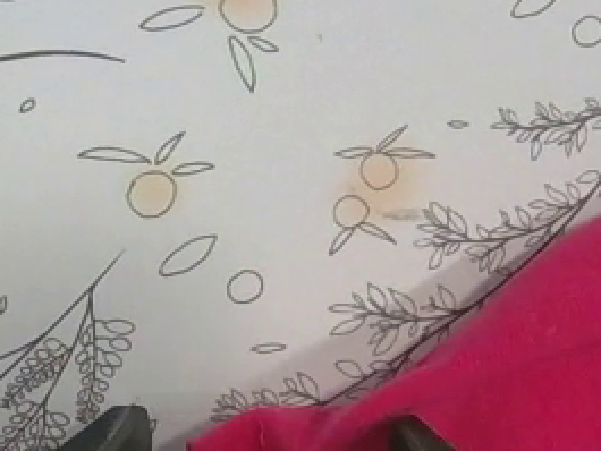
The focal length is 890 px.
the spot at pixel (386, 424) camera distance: 14.9 cm.
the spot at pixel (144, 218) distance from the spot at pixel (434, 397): 5.8 cm.
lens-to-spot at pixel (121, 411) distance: 13.9 cm.
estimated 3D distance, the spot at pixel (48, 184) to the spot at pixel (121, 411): 4.1 cm.
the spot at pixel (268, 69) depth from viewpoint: 16.0 cm.
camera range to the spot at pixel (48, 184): 15.2 cm.
